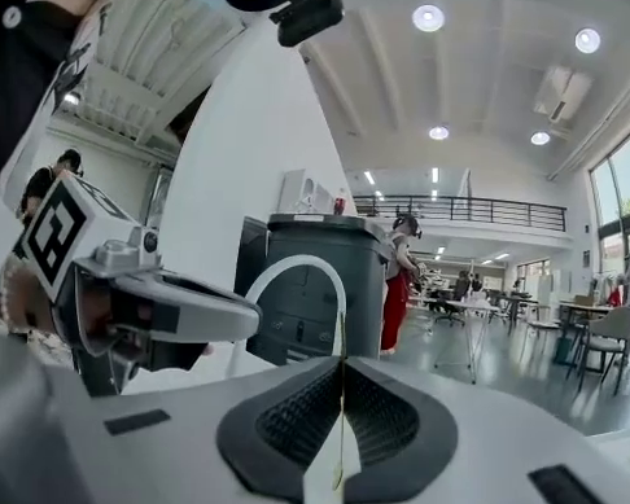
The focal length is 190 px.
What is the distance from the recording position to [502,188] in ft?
12.734

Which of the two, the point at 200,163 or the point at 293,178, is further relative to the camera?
the point at 293,178

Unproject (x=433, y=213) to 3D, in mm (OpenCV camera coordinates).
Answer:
(3387, -1178, 4955)

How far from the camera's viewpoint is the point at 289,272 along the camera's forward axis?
2.735 ft

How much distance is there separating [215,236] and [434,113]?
616.4 cm

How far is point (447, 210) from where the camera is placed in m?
4.758

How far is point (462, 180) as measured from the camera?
15.145ft

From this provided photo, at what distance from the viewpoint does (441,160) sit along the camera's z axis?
187.56 inches

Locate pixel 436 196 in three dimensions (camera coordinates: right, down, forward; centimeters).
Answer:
(356.0, -173.0, 504.1)

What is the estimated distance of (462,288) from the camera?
3175 mm

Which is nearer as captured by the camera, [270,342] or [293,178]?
[270,342]

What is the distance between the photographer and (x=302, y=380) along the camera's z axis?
0.077 metres

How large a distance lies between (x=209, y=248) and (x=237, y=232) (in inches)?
5.21

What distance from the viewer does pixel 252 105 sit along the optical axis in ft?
2.334

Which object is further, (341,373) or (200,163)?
(200,163)

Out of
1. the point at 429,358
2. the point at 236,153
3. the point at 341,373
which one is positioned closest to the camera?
the point at 341,373

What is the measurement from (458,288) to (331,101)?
5.746 m

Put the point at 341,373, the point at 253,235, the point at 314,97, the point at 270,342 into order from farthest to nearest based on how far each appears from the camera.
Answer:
the point at 314,97 → the point at 253,235 → the point at 270,342 → the point at 341,373

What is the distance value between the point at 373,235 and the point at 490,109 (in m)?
5.787

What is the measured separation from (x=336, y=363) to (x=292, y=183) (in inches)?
87.65

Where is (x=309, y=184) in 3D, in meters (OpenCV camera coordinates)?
(-0.078, -0.781, 2.226)

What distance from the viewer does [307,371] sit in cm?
8.6

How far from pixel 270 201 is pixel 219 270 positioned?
1465mm
